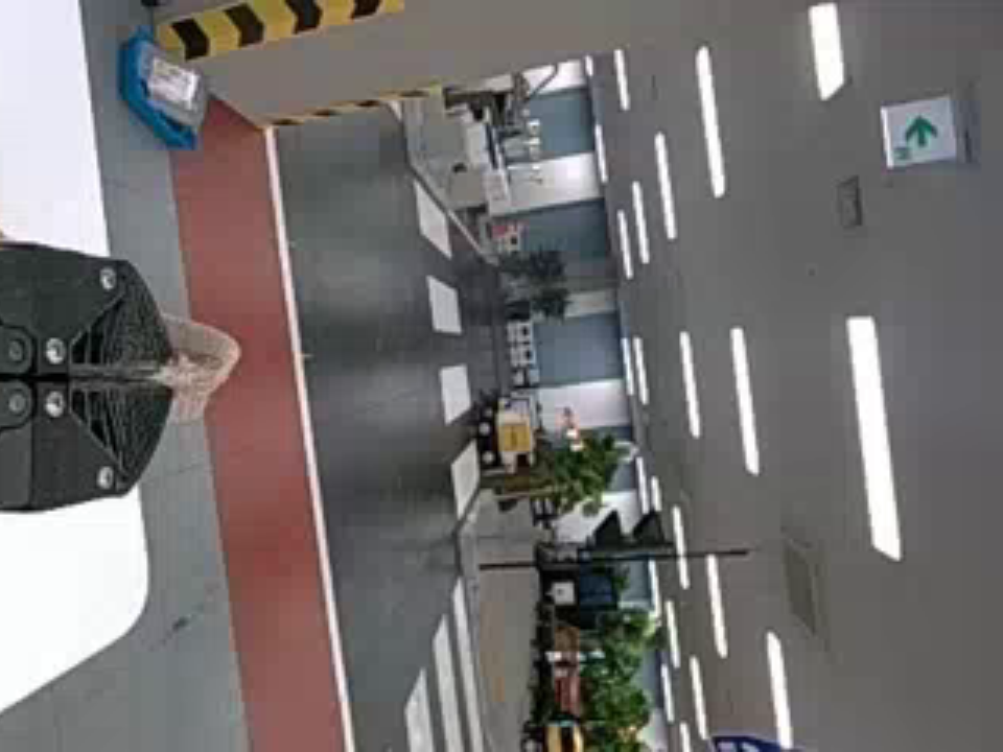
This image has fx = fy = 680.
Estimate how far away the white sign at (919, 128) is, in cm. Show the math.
Actual span: about 21.8 cm
Opposite edges: (916, 101), (924, 160)
Span in pixels = sqrt((924 - 916)^2 + (160 - 101)^2) = 60 px
Depth = focal length * actual span / span in pixels = 680 * 21.8 / 60 = 247.1 cm
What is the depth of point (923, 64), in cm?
269.6
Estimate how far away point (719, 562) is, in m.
7.576
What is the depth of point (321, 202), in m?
3.712
